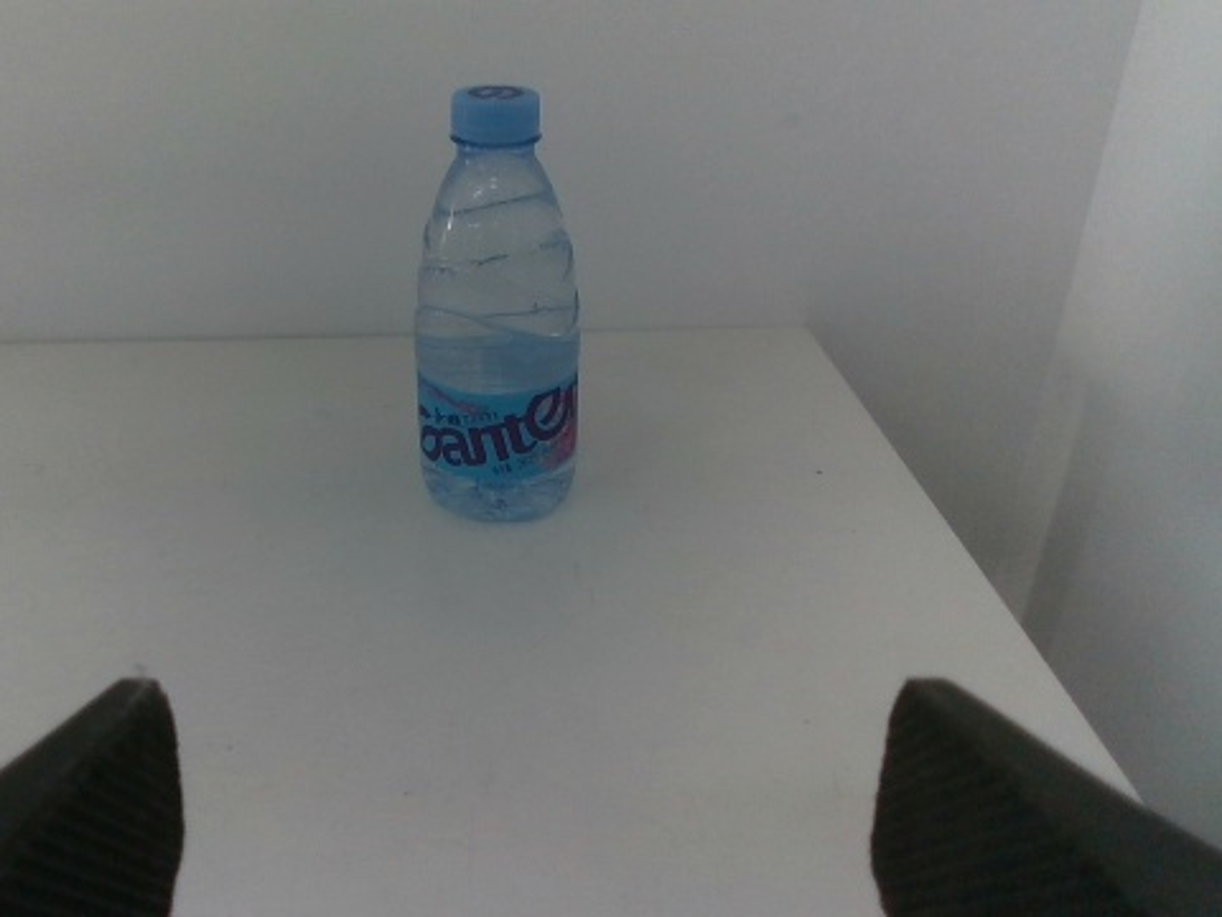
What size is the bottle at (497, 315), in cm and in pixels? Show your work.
Real span ≈ 16.3 cm
Edge pixels: (497, 87), (497, 518)
Apparent span = 518 - 87 = 431 px
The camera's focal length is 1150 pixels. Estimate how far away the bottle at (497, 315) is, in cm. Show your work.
Depth = focal length × real span / apparent span = 1150 × 16.3 / 431 = 43.5 cm
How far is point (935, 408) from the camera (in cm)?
66.6
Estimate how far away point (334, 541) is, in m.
0.455
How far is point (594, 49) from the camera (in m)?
0.563
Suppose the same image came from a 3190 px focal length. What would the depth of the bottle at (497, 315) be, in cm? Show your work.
Depth = focal length × real span / apparent span = 3190 × 16.3 / 431 = 120.6 cm
